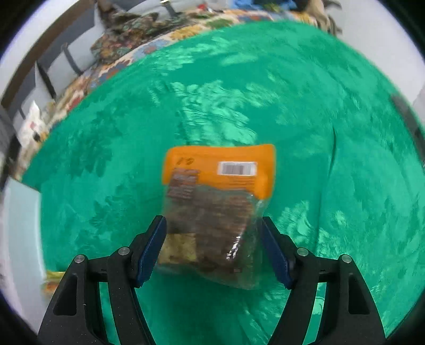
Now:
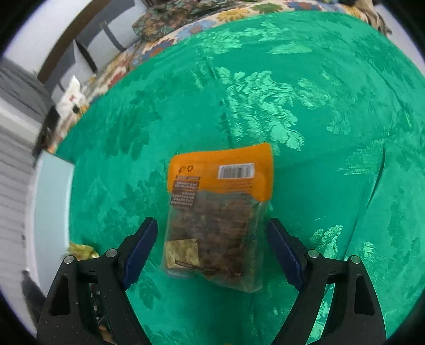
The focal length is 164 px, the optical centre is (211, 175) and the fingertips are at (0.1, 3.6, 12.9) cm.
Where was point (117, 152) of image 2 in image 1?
[81, 172]
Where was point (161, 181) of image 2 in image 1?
[128, 193]
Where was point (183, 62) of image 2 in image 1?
[140, 80]
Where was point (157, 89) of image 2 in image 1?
[116, 108]
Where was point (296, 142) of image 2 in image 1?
[249, 138]
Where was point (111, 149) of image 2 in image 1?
[75, 170]
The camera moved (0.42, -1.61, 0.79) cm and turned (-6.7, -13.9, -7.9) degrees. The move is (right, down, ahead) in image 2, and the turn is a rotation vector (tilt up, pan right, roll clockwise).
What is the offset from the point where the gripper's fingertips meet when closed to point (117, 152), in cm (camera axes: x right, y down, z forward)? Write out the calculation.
Same point in image 1: (81, 172)
Lens distortion: too large to triangulate
Depth ≈ 21.6 cm
Right of the camera ≈ -14.1 cm
Down from the camera ≈ -3.4 cm
Offset = (right, down, depth) − fingertips = (-14.1, -3.4, 21.6) − (0.1, 3.6, 12.9) = (-14.2, -7.0, 8.7) cm
Would closing now pinch that exact spot? no
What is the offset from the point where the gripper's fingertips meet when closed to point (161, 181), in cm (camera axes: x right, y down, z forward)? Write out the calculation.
Same point in image 1: (128, 193)
Lens distortion: too large to triangulate
Depth ≈ 16.3 cm
Right of the camera = (x − centre x) × depth ÷ focal length = (161 − 211) × 16.3 ÷ 164 = -5.0 cm
Down from the camera = (y − centre y) × depth ÷ focal length = (181 − 175) × 16.3 ÷ 164 = 0.6 cm
Offset = (right, down, depth) − fingertips = (-5.0, 0.6, 16.3) − (0.1, 3.6, 12.9) = (-5.1, -3.0, 3.4) cm
Would closing now pinch that exact spot? no
